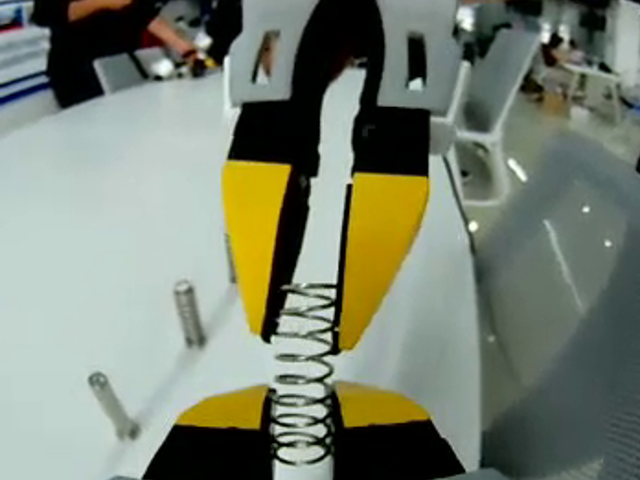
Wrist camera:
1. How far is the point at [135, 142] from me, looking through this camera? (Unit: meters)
0.704 meters
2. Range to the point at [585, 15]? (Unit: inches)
144.1 inches
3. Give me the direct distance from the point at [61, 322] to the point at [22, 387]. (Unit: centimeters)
7.7 centimeters
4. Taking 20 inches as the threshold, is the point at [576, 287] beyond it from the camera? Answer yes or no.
no
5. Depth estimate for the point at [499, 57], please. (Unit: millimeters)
1191 millimeters
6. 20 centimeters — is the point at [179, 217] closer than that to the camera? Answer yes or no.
no
